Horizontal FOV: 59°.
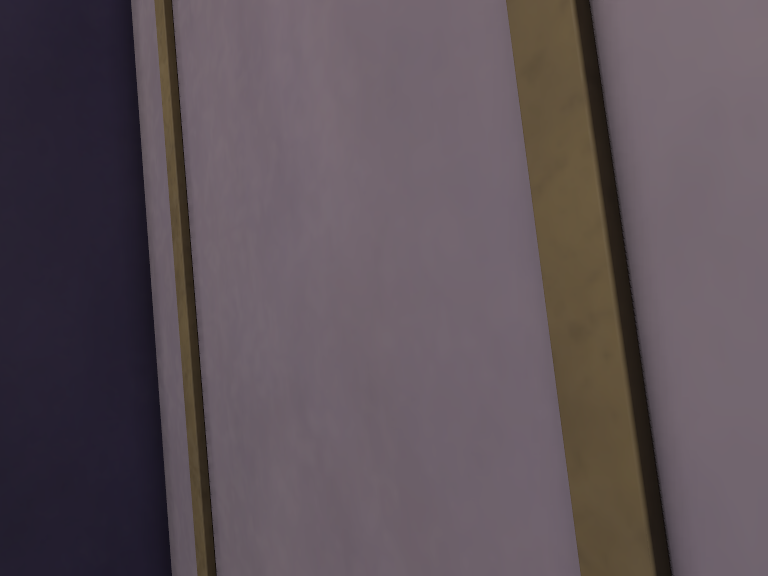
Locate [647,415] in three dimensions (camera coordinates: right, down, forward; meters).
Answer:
(0.108, 0.052, 0.276)

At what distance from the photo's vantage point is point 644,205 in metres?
0.277

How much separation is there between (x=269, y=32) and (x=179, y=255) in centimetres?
32.2

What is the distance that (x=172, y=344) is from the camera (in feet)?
2.944

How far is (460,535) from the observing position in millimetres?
388

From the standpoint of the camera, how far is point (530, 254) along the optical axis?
1.091ft

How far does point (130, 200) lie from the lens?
3.231 ft

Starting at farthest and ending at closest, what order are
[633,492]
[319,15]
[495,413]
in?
[319,15] → [495,413] → [633,492]

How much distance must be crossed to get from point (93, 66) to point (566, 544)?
3.111ft

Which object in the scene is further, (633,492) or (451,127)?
(451,127)

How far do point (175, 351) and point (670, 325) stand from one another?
73.2 centimetres

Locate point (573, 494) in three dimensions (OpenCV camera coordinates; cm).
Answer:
(8.4, 9.1, 29.9)

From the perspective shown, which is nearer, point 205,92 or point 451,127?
point 451,127

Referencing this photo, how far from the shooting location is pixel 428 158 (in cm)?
40.1

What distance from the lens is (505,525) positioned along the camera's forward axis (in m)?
0.355

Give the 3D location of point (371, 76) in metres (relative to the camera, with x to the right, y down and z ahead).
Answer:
(-0.008, -0.142, 0.452)

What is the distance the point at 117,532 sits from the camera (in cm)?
91.3

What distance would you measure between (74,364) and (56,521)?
203mm

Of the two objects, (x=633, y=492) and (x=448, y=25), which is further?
(x=448, y=25)

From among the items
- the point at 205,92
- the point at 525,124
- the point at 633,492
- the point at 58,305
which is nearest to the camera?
the point at 633,492

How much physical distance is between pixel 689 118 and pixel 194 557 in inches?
31.31

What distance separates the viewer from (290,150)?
0.563 meters

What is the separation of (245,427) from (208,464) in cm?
14.1
